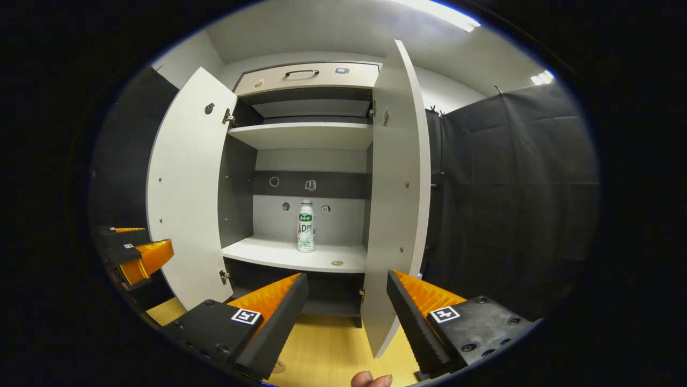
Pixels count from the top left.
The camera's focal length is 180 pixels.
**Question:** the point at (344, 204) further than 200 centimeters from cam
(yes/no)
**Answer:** No

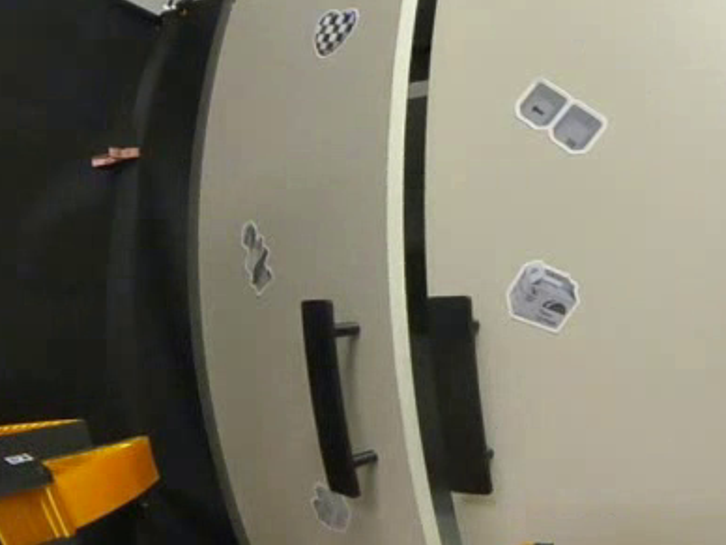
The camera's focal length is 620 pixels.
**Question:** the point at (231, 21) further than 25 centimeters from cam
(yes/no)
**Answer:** Yes

